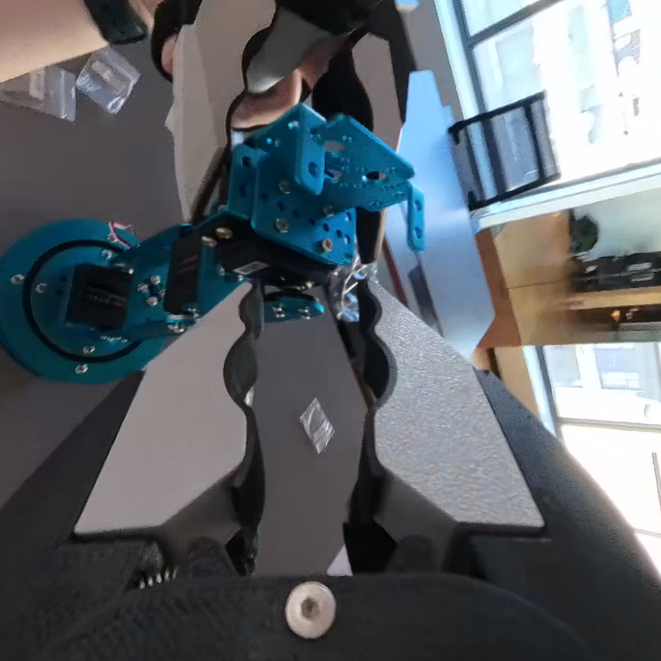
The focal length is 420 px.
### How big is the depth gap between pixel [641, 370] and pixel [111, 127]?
~308.0 cm

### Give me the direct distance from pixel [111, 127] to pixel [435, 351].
~41.9 cm

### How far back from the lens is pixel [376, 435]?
~7.9 cm

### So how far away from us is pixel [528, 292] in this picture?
~297.8 cm

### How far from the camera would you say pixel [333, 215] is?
~15.4 cm

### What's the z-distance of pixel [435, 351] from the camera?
~10.0 cm

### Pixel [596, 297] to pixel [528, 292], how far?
~40.2 cm

